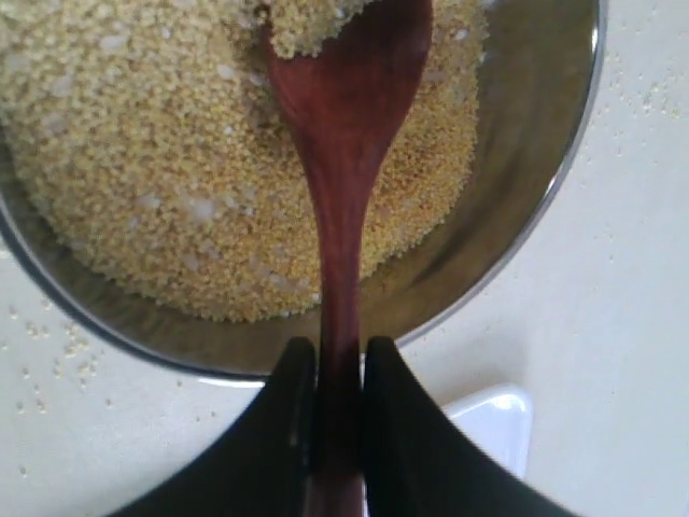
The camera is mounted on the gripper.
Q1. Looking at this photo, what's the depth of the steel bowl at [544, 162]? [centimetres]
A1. 15cm or so.

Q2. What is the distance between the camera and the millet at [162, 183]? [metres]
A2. Roughly 0.12m.

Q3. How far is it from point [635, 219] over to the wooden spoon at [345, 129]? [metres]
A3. They're about 0.23m apart.

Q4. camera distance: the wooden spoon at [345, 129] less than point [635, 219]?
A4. yes

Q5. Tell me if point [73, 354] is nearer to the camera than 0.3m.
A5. yes

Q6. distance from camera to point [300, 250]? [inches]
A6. Point [300, 250] sits about 6in away.

